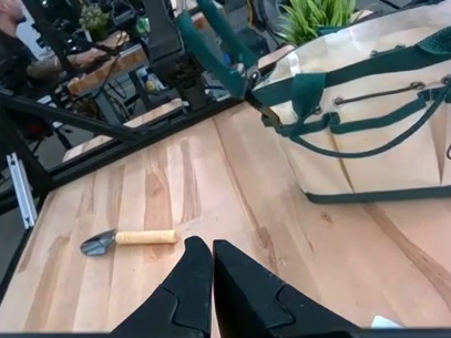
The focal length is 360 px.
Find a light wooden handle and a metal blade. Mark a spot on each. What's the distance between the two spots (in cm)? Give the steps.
Light wooden handle: pixel (126, 237), depth: about 47.8 cm
Metal blade: pixel (94, 247), depth: about 50.4 cm
Gap across the image: about 5.2 cm
Depth gap = 50.4 - 47.8 = 2.6 cm
Straight-line distance = sqrt(gap across the image^2 + depth gap^2) = sqrt(5.2^2 + 2.6^2) = 5.8 cm
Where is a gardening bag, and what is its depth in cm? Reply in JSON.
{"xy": [373, 93], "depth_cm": 27.8}
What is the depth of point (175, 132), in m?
0.702
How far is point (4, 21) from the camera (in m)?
1.781
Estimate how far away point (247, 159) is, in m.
0.519
